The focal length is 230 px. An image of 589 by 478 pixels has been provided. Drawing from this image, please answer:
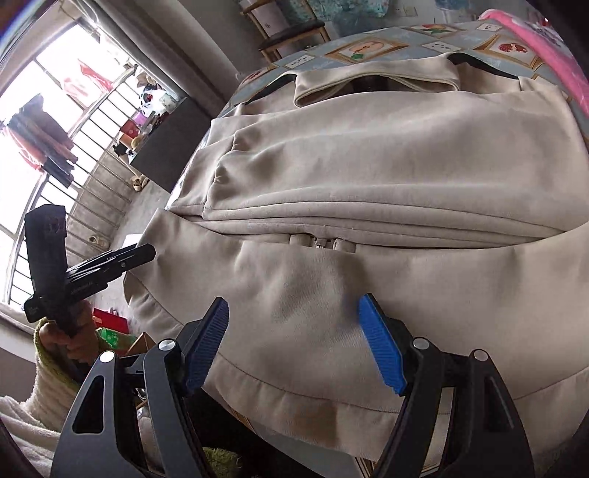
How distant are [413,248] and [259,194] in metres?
0.130

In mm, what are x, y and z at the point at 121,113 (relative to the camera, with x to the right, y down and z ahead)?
(-1856, -1418, 1635)

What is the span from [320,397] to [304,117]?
0.243 m

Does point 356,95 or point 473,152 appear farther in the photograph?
point 356,95

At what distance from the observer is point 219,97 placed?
142.9 centimetres

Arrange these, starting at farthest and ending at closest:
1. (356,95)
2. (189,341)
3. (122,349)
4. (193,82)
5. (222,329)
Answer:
(193,82) > (122,349) > (356,95) > (222,329) > (189,341)

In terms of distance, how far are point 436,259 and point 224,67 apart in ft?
5.948

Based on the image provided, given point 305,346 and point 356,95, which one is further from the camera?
point 356,95

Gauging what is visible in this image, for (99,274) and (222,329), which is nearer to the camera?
(222,329)

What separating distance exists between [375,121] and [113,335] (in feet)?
4.519

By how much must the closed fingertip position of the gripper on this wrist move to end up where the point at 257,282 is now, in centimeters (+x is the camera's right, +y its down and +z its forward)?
(-2.5, -1.0, 2.7)

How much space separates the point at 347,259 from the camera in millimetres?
131

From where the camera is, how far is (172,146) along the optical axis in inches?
47.88

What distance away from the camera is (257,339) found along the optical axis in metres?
0.130

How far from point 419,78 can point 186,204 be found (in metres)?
0.286

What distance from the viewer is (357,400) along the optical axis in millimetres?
87

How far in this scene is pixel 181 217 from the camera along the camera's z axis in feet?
0.753

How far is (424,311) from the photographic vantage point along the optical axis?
0.100 m

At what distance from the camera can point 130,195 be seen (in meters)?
1.987

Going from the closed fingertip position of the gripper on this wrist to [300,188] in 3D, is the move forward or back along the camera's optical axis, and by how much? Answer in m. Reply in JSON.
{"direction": "forward", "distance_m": 0.029}

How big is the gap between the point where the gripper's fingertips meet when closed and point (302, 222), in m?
0.057

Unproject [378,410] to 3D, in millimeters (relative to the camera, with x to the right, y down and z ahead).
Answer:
(41, 79, 80)

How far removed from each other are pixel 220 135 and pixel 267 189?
17.7 centimetres

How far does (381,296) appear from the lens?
0.116 m

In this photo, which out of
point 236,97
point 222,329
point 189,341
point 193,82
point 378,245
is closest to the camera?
point 189,341

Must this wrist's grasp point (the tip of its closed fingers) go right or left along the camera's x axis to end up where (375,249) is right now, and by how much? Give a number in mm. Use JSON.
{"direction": "right", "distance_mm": 49}

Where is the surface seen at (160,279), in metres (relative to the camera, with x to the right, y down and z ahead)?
(-0.134, 0.037, 0.203)
